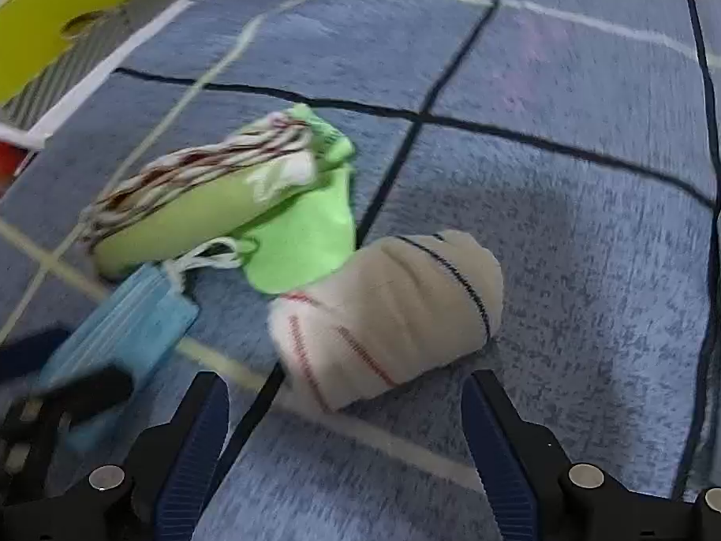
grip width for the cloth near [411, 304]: 4.6 cm
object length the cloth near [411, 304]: 7.9 cm
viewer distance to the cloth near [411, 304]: 14.9 cm
